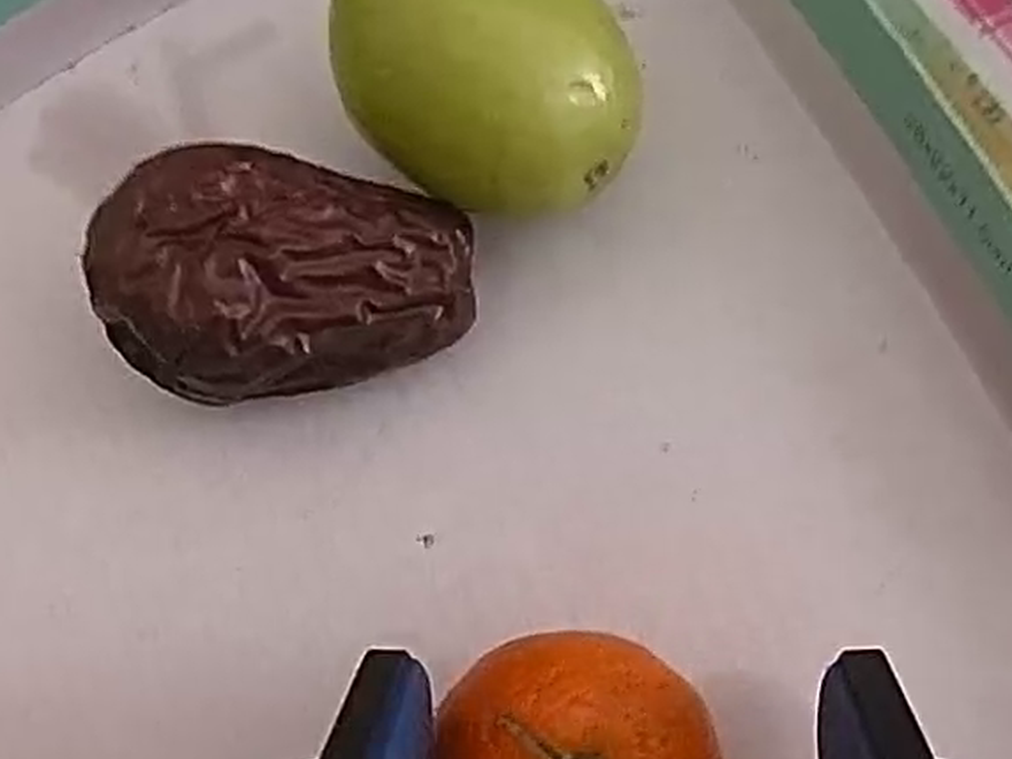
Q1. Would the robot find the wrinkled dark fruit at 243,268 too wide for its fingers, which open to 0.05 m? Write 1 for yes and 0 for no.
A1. 0

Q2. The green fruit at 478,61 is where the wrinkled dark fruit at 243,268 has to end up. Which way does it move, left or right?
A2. right

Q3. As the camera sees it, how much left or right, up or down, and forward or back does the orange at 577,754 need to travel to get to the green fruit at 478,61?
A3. left 0.013 m, up 0.083 m and forward 0.019 m

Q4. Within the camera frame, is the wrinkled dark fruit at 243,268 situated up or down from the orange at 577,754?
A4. up

